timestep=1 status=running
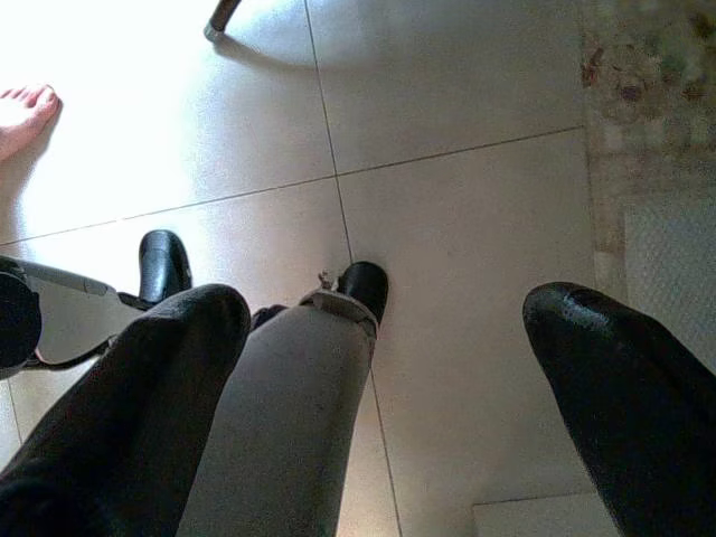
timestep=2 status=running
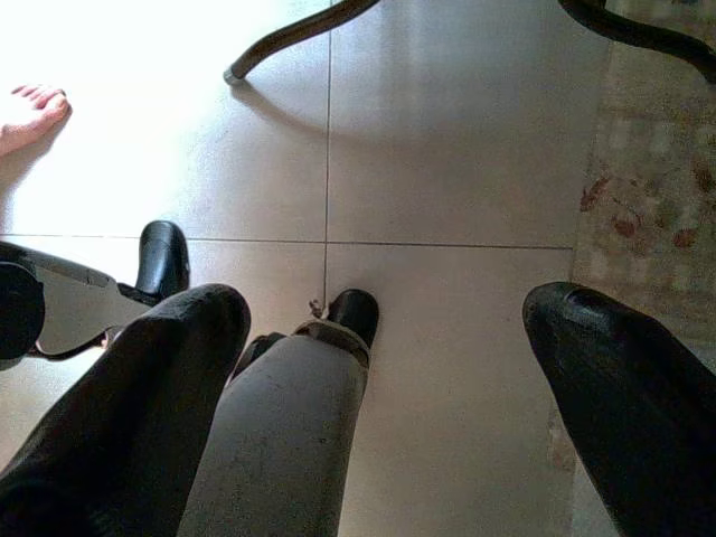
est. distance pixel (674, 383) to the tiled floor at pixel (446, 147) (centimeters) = 56.1
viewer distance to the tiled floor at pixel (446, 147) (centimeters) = 59.3
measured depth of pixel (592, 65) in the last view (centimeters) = 57.7
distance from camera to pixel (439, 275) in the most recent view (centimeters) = 61.2
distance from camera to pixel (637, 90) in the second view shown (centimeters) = 57.5
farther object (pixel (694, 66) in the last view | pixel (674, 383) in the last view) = pixel (694, 66) in the last view
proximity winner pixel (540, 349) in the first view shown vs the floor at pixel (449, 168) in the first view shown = pixel (540, 349) in the first view shown
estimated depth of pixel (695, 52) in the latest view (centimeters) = 52.1
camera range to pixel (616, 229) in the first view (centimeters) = 58.8
